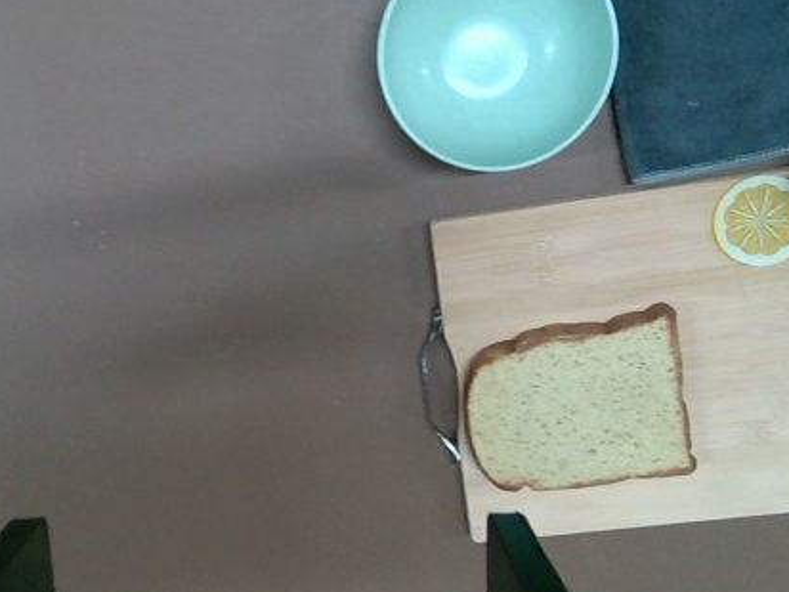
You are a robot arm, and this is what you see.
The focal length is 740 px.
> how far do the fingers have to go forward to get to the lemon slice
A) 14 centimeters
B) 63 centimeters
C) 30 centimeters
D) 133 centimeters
C)
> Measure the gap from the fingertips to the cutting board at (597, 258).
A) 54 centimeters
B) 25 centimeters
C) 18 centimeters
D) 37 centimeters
D)
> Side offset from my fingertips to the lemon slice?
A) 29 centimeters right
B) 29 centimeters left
A)
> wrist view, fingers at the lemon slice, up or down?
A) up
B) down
A)
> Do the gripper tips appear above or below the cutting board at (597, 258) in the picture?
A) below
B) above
A)
